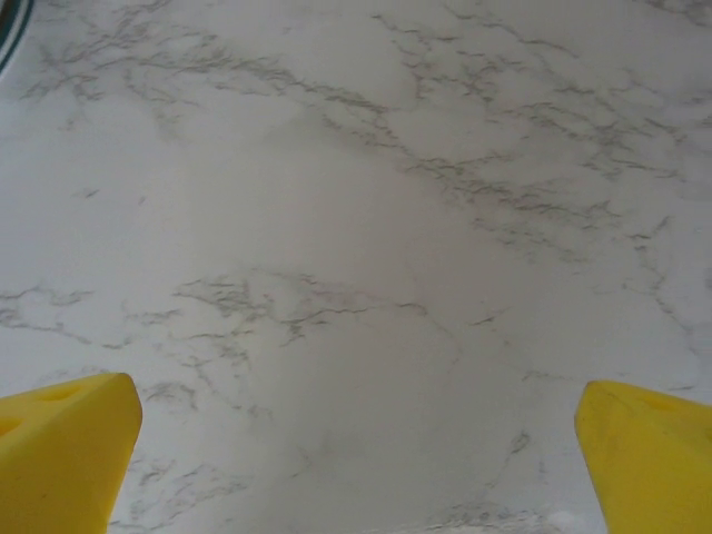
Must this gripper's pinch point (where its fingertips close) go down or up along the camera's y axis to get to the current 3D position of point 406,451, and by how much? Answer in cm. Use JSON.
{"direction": "down", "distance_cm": 7.1}

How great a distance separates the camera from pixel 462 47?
24.6 centimetres

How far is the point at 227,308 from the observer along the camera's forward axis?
0.741ft

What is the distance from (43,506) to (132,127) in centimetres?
20.1

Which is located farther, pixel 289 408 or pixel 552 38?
pixel 552 38

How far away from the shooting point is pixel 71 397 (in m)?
0.079

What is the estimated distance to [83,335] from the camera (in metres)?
0.217

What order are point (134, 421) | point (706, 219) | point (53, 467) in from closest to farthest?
point (53, 467)
point (134, 421)
point (706, 219)

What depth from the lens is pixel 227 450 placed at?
8.79 inches

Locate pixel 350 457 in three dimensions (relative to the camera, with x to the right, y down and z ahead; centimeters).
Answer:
(-0.2, 10.2, 23.0)

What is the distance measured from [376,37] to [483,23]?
0.063 metres

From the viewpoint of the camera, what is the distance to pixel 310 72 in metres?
0.236

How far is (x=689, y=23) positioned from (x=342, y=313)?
274 mm

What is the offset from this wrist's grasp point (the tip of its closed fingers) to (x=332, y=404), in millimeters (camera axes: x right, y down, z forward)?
(-13, 44, 135)

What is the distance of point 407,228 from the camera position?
0.783ft

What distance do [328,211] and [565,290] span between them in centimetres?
14.2

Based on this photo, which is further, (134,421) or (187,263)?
(187,263)

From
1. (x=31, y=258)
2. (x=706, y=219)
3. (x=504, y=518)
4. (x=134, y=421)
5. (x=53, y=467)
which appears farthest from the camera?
(x=706, y=219)

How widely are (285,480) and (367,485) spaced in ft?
0.143

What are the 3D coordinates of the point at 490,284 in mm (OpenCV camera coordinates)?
(76, 11, 243)

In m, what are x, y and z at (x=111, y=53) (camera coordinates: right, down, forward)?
(-0.126, -0.110, 0.224)

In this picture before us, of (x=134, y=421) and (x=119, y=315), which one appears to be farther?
(x=119, y=315)

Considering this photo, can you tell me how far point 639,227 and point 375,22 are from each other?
19.3 cm

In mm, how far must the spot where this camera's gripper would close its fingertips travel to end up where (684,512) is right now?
58

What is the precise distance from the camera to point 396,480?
23.3 cm

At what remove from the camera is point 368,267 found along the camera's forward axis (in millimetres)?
235

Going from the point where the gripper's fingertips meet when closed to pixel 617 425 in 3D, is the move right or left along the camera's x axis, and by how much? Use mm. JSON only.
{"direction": "right", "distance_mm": 49}
